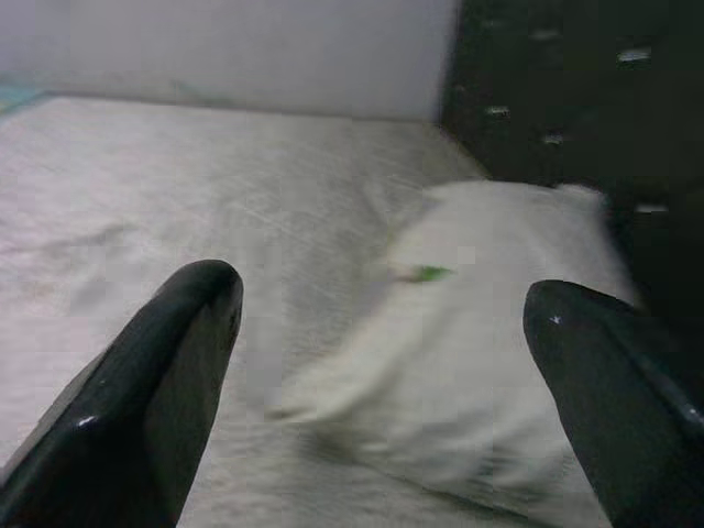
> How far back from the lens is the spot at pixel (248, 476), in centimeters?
Roughly 41.9 cm.
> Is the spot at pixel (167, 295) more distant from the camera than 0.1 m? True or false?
false
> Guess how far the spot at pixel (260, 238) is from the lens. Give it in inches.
Roughly 30.6 in from the viewpoint.
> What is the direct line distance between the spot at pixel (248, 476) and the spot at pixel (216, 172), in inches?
Close to 28.6 in.
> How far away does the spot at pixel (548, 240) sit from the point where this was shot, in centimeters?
The depth is 53.2 cm.
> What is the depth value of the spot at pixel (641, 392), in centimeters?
6.4 cm from the camera.
